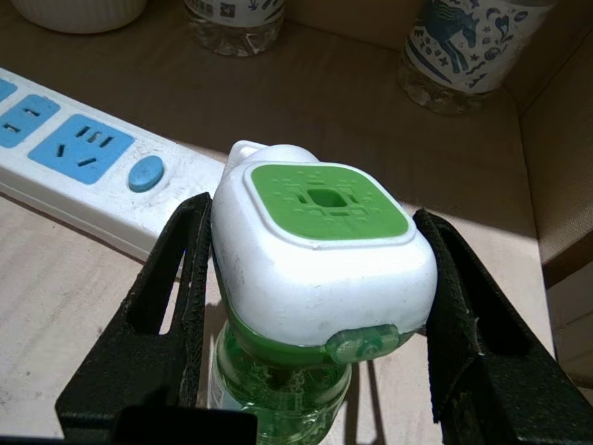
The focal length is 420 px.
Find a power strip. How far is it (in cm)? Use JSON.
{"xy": [108, 177], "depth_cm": 18.3}
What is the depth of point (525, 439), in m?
0.063
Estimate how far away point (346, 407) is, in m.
0.175
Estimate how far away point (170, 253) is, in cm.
10.1
